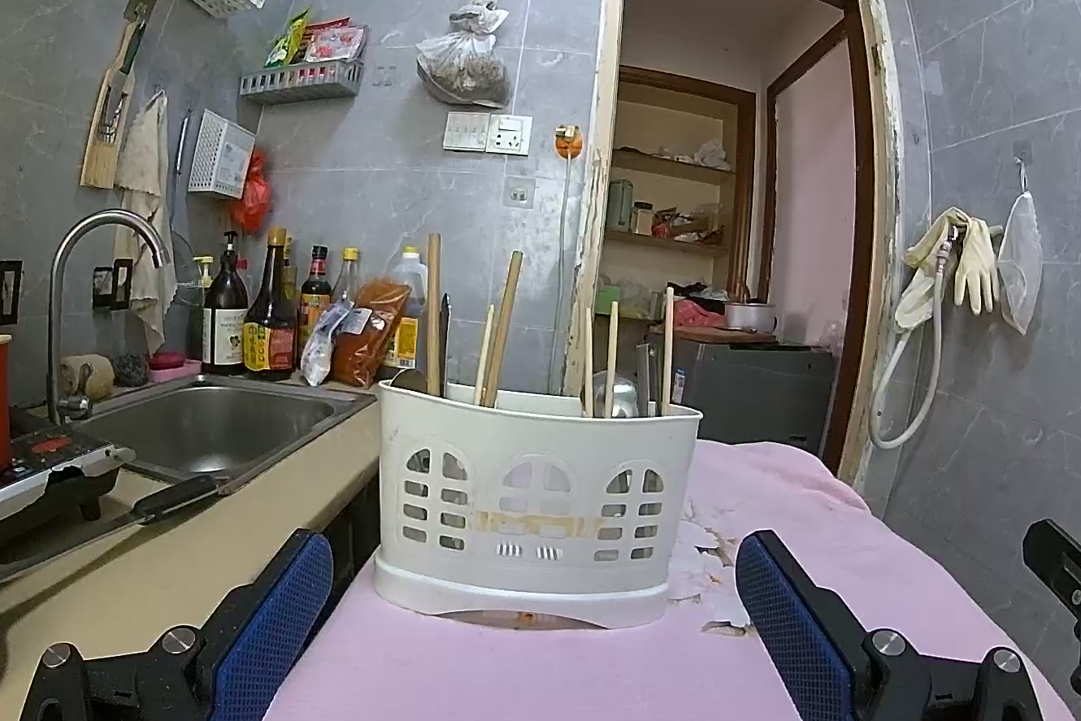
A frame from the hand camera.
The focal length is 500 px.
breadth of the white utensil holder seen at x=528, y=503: 0.17 meters
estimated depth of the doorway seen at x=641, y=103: 2.11 meters
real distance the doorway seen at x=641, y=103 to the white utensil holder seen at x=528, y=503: 2.44 meters
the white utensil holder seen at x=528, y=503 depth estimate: 0.26 meters
